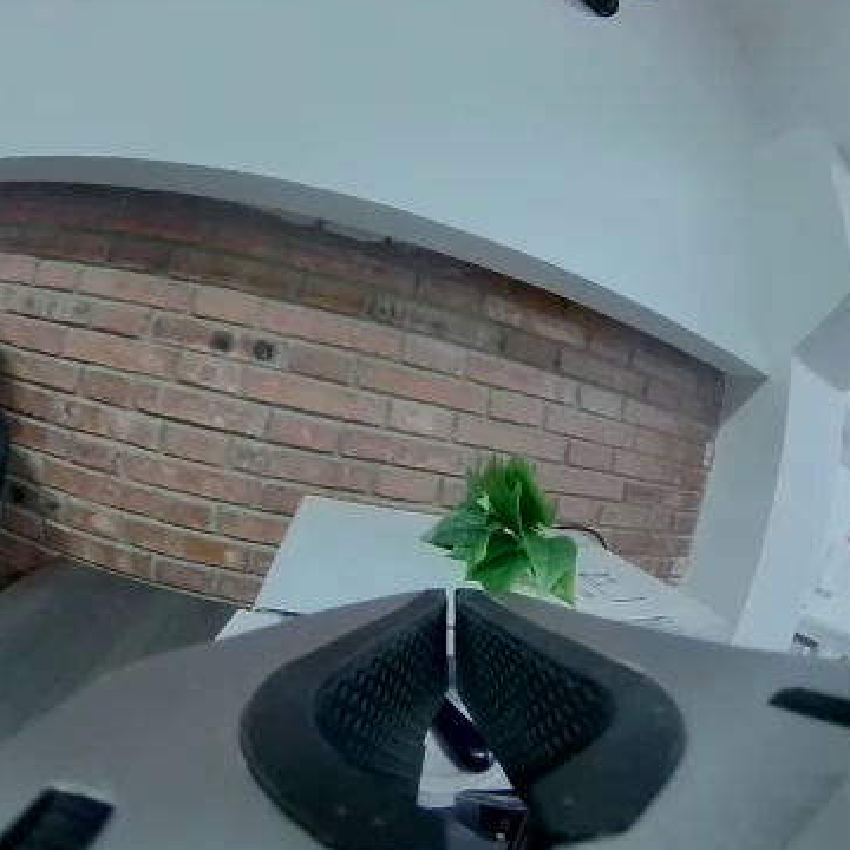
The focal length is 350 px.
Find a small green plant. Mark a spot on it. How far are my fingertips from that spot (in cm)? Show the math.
Where the fingertips would meet: pixel (473, 585), depth ≈ 11.0 cm
Small green plant: pixel (506, 539), depth ≈ 32.2 cm
Ahead = object depth - fingertip depth = 32.2 - 11.0 = 21.2 cm
Right of the fingertips ≈ 4.6 cm
Down from the fingertips ≈ 5.7 cm
Straight-line distance = √(ahead² + right² + down²) = √(21.2² + 4.6² + 5.7²) = 22.4 cm
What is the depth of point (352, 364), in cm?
57.6
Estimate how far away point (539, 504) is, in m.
0.325
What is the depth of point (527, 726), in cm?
7.1
